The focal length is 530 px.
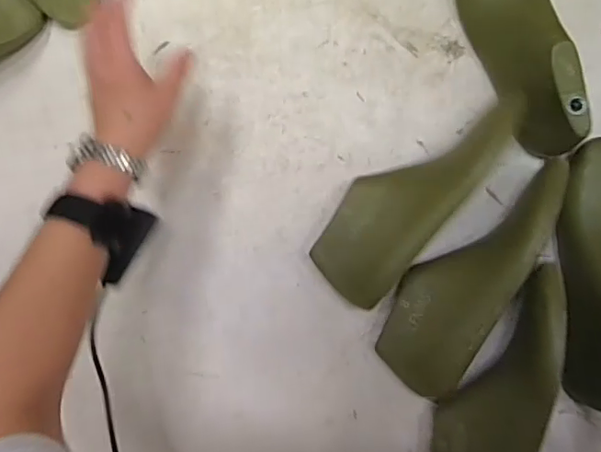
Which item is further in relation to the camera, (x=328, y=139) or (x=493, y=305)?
(x=328, y=139)

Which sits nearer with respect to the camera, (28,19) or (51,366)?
(51,366)

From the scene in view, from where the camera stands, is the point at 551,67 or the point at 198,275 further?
the point at 198,275

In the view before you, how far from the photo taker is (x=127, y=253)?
442mm

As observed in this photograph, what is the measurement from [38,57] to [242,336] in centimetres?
35.7

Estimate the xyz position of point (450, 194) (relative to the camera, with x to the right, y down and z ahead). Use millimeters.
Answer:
(136, -28, 470)

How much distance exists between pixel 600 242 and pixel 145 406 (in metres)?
0.458

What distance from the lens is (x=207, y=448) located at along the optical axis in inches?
21.19

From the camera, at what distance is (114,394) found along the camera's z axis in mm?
526

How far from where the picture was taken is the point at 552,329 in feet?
1.490

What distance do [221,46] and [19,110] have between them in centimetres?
21.8

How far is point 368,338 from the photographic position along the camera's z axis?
20.90 inches

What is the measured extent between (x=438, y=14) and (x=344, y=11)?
0.100 m

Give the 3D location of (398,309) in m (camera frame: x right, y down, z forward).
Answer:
(0.093, 0.079, 0.507)

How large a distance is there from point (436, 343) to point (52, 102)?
45.6 centimetres

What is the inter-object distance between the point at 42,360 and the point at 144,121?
183 millimetres

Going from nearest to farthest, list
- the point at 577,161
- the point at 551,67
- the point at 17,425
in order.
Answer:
the point at 17,425, the point at 551,67, the point at 577,161

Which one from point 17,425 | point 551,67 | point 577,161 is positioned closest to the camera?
point 17,425

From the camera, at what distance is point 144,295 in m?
0.541

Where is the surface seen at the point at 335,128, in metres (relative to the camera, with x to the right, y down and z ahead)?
(0.037, -0.101, 0.539)

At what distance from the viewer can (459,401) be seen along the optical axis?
19.58 inches

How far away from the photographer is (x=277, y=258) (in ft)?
1.768

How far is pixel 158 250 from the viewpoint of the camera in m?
0.541
